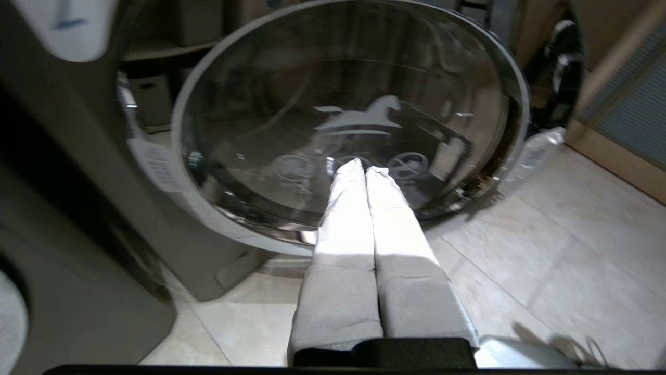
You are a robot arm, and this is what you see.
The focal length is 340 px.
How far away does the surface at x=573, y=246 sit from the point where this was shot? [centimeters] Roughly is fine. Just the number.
106

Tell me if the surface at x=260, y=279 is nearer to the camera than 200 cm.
Yep

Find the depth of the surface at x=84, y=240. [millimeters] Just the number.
500

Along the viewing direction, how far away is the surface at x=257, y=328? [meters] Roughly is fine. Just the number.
0.86

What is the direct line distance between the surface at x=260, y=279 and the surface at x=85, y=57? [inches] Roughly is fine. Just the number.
28

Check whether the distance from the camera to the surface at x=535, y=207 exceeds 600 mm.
Yep

